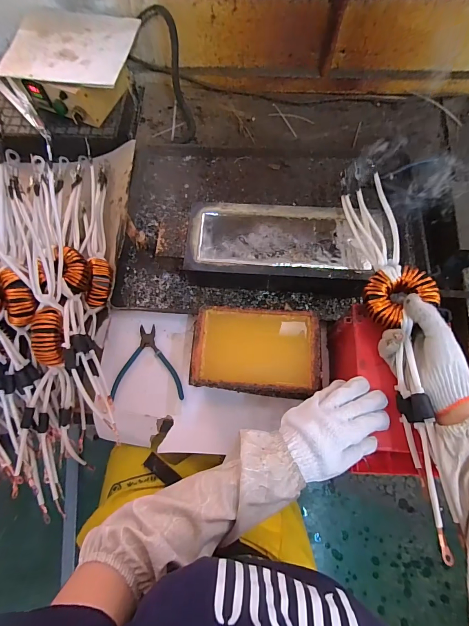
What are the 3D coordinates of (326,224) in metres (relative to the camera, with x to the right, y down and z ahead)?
(0.163, -0.156, 0.577)

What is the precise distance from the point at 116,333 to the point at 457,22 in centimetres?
92.8

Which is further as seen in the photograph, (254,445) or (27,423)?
(27,423)

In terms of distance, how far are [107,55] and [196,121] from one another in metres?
0.218

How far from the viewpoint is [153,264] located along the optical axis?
0.644m

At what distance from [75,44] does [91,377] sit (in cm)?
66.4

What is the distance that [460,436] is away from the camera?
0.346 meters

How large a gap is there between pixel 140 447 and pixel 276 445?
0.280 meters

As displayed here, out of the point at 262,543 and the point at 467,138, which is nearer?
the point at 262,543

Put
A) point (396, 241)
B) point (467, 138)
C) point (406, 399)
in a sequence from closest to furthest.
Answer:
point (406, 399) < point (396, 241) < point (467, 138)

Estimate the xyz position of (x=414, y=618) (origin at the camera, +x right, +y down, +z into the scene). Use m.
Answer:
(0.583, 0.987, 1.041)

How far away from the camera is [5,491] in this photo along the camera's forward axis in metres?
1.184

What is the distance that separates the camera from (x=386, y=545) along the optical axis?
3.721 feet

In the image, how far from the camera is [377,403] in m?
0.425

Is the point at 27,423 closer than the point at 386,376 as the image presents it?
No

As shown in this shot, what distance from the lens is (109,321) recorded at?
0.591 metres

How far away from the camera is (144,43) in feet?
2.456

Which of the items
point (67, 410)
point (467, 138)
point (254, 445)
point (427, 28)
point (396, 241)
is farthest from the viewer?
point (467, 138)

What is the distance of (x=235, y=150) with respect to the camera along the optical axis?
72.7cm

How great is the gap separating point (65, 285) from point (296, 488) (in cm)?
44.8

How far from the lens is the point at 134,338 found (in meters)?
0.590

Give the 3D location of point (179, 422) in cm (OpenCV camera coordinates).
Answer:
(-9.4, 18.5, 54.2)

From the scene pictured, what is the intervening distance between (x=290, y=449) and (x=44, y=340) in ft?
1.247
